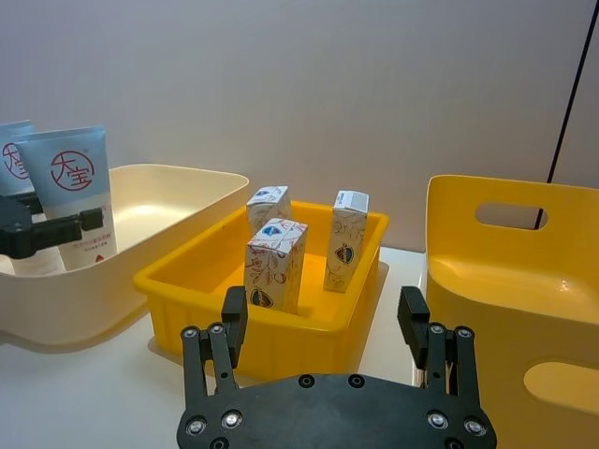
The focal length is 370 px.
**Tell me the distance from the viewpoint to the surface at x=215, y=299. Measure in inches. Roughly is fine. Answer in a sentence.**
I'd estimate 11 in.

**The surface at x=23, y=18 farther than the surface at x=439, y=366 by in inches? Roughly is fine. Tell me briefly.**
Around 19 in, I think.

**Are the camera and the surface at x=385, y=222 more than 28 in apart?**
No

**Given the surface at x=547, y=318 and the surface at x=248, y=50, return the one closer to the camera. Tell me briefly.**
The surface at x=547, y=318, by the look of it.

